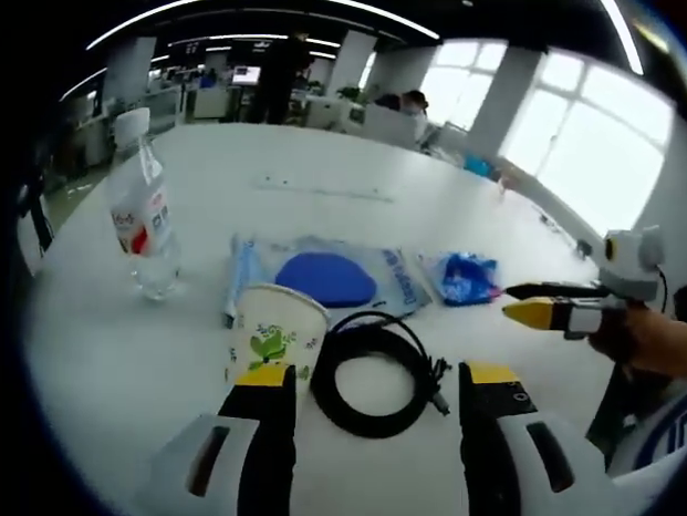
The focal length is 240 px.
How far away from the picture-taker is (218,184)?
1.240ft

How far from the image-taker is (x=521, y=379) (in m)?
0.205

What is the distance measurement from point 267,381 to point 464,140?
246.6 centimetres

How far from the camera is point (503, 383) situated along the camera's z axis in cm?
7.3

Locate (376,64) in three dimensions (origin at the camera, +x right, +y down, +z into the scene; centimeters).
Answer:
(61.4, -462.2, 415.7)

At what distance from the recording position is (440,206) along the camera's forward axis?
1.777 ft

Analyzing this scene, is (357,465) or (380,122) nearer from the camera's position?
(357,465)

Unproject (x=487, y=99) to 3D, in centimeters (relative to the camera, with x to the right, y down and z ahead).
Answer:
(174.6, -207.8, 206.2)

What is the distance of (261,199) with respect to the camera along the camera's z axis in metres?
0.366

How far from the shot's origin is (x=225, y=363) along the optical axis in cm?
16.6

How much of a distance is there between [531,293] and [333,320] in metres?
0.226

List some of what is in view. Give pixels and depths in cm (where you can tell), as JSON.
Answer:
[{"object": "white table", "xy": [325, 160], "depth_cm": 58.6}, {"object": "blue tissue pack", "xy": [467, 276], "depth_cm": 32.1}, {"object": "coiled black cable", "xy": [325, 384]}, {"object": "paper cup", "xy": [274, 331], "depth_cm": 13.3}, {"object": "water bottle", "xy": [143, 220]}]

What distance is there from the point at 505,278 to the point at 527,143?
247.5 centimetres

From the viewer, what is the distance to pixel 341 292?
0.244 meters

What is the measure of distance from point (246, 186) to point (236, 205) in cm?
7.0

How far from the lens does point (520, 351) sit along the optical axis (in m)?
0.239

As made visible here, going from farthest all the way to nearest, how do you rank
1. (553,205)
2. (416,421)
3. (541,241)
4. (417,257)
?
(553,205) > (541,241) > (417,257) > (416,421)

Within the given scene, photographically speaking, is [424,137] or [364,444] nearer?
[364,444]
